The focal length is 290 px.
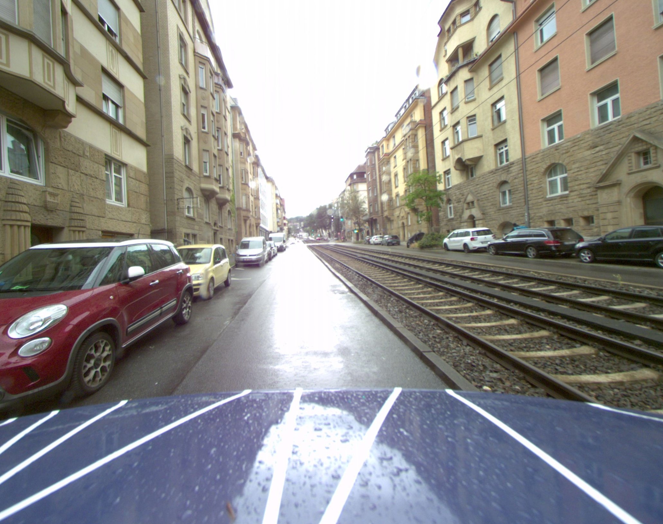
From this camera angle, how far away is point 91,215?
872 cm

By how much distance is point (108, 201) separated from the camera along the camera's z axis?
404 inches

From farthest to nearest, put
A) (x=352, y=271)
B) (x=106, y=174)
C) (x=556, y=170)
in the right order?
(x=556, y=170), (x=352, y=271), (x=106, y=174)

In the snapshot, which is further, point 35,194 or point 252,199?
point 252,199

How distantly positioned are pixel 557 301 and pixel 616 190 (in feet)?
42.8

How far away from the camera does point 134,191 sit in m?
11.2

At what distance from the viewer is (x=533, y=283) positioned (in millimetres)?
9452

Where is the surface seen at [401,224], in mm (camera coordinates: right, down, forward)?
(10544, -6126, 47290)

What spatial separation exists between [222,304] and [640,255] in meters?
13.9

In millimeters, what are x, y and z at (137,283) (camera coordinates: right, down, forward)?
(-2563, 282, 3602)

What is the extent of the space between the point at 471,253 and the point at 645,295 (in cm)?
1397

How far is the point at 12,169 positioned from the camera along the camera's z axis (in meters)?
6.59

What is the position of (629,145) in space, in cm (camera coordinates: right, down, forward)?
(1393, -559, 1519)

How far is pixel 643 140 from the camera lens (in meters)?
14.6

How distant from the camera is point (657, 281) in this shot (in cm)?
941

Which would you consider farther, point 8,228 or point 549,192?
point 549,192

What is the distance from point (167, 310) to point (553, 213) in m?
23.0

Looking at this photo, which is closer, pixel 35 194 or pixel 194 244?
pixel 35 194

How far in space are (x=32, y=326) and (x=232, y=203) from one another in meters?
28.8

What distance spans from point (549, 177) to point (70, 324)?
82.1 ft

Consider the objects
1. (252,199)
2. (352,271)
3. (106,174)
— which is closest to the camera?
(106,174)

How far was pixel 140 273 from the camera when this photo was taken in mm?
4136

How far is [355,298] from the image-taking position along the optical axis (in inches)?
308
